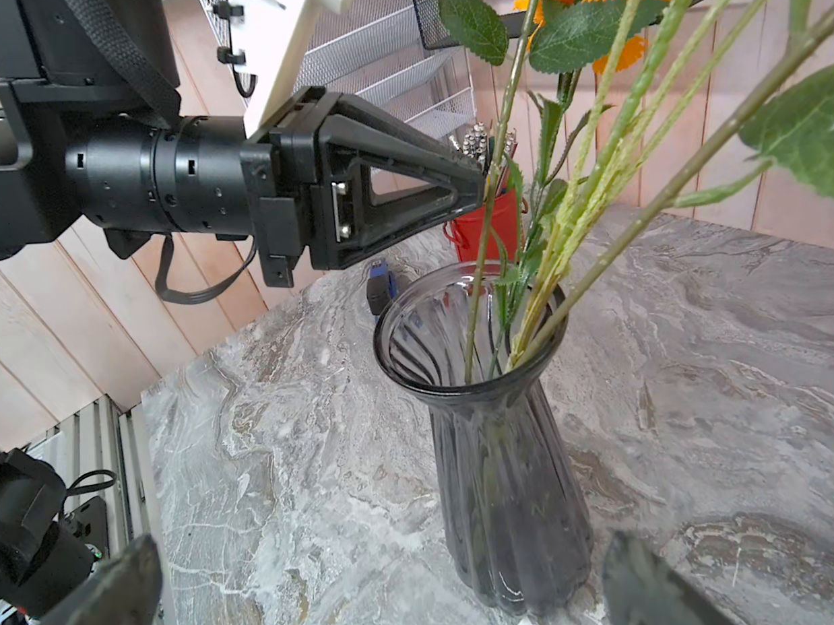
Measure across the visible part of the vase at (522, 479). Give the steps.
Real size ≈ 23.1 cm
Edge pixels: (443, 268), (568, 599)
Size in pixels = √((568 − 443)² + (599 − 268)²) = 354 px
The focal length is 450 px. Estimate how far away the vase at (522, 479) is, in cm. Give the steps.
Distance from the camera = focal length × real size / size in pixels = 450 × 23.1 / 354 = 29.4 cm
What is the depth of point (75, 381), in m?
0.68
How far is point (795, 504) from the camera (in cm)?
31.4
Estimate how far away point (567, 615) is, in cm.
30.6
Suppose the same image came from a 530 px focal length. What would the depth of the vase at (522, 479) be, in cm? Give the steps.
Distance from the camera = focal length × real size / size in pixels = 530 × 23.1 / 354 = 34.6 cm
